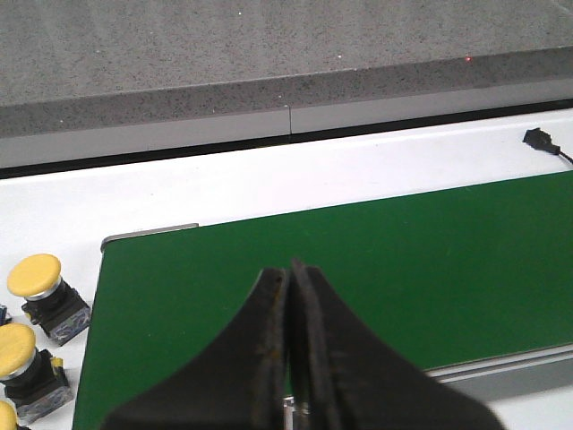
please estimate depth for the point at (86, 248) It's about 445 mm away.
depth from camera for the green conveyor belt at (403, 260) Looks like 334 mm.
Which object lies further away from the lens, the point at (383, 301) or the white table at (224, 179)? It's the white table at (224, 179).
Is the point at (445, 281) nearer the camera than the point at (339, 109) is? Yes
how far apart the point at (86, 248) and the point at (329, 125) Close to 314 mm.
What depth does the camera see the point at (553, 380) at? Estimated at 316 mm.
